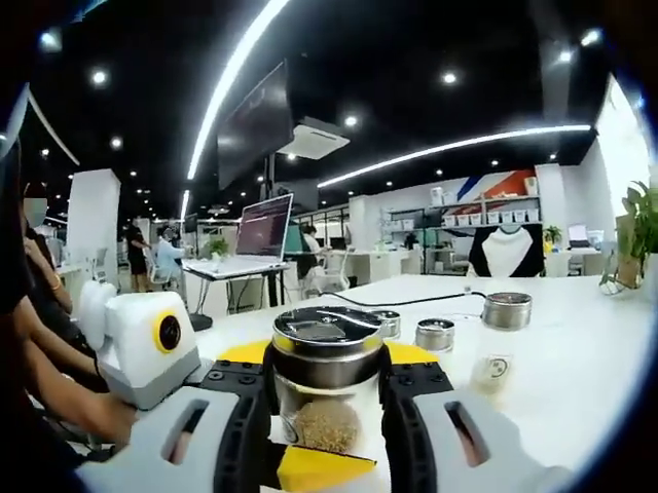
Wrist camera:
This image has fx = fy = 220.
* **distance from camera to the surface at (168, 148) (feet):** 9
* **distance from camera to the surface at (473, 133) (feet):** 9
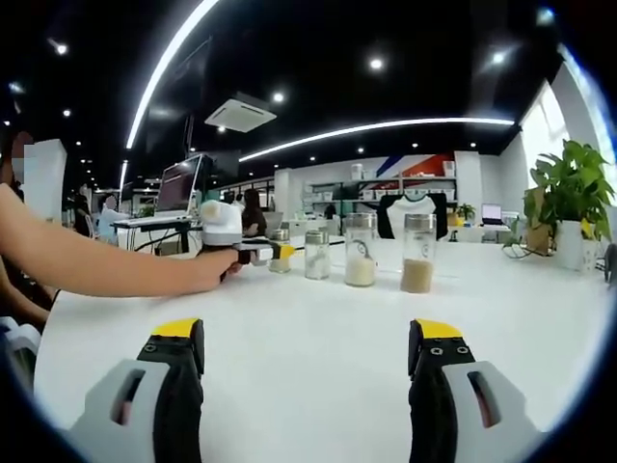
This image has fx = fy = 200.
* **distance from camera to the surface at (388, 84) (feet):** 8
* **distance from camera to the surface at (375, 292) (feet):** 1
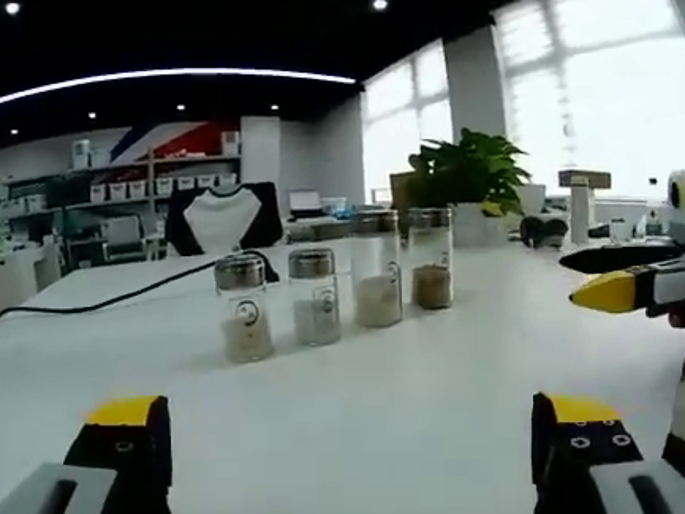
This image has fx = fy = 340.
* **distance from camera to the surface at (255, 147) (feet):** 17
* **distance from camera to the surface at (272, 290) (feet):** 2
